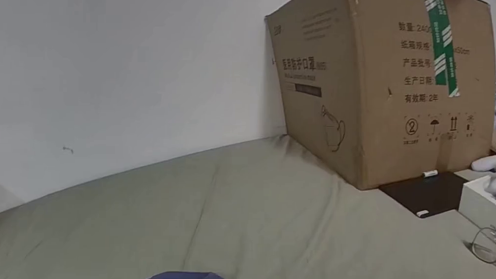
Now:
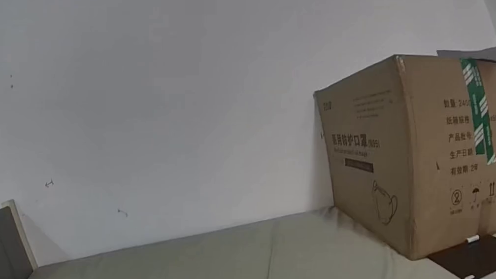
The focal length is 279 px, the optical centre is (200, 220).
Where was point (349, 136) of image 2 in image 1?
[298, 60]
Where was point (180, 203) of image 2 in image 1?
[124, 136]
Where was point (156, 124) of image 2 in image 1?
[96, 56]
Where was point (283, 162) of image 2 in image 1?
[232, 89]
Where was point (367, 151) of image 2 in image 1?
[315, 74]
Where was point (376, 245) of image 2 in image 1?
[323, 173]
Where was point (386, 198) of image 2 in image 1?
[335, 124]
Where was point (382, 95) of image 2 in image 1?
[329, 14]
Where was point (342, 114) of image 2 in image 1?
[290, 37]
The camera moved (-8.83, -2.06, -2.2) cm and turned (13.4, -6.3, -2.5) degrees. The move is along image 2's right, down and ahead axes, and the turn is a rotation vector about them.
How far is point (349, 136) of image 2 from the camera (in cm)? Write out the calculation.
In image 1: (298, 60)
Lens distortion: too large to triangulate
Depth ≈ 80.9 cm
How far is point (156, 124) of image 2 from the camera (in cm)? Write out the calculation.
In image 1: (96, 56)
Lens distortion: too large to triangulate
Depth ≈ 109.6 cm
